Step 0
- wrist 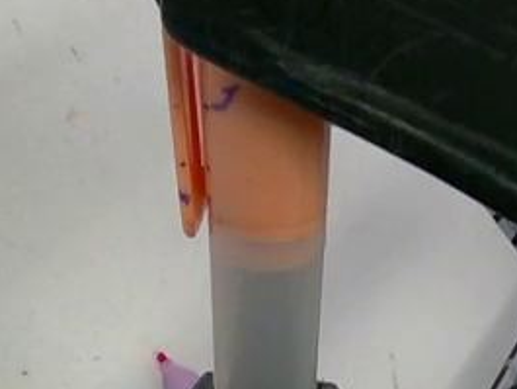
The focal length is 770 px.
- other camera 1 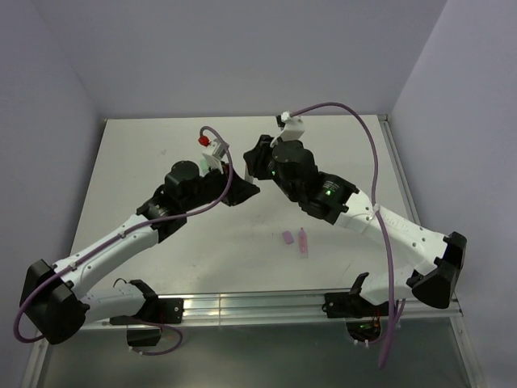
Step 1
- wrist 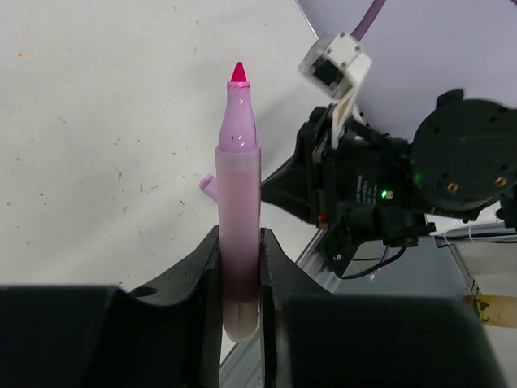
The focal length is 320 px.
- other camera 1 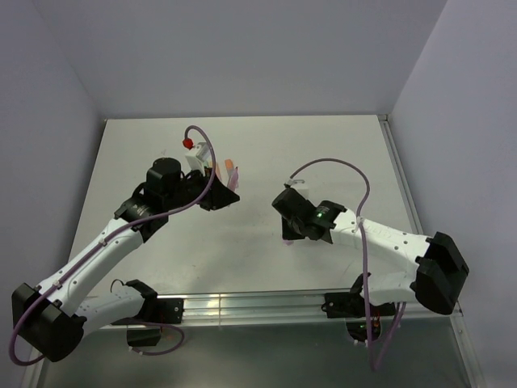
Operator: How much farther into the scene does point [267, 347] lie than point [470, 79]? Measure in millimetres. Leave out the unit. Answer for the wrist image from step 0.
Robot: 27
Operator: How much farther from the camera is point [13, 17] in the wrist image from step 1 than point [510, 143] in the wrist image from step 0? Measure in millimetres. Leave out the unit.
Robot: 249
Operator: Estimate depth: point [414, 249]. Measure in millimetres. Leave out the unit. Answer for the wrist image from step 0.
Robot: 607
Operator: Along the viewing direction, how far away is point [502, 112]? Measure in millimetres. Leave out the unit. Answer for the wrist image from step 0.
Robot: 69
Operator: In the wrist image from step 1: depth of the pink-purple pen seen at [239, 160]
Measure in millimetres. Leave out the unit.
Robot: 97
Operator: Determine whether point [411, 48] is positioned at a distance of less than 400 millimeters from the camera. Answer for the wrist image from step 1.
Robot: No
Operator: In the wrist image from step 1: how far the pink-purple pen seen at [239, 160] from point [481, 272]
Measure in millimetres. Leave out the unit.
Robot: 1095
